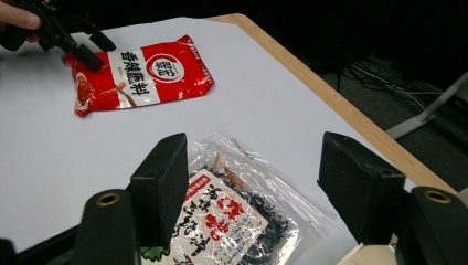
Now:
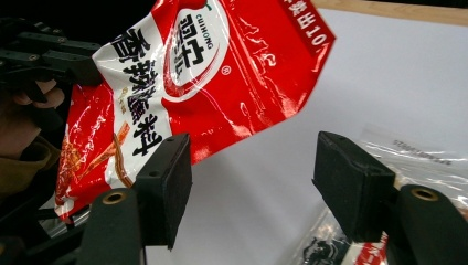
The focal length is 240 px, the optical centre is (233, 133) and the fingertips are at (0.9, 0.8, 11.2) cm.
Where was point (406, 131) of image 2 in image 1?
[237, 133]
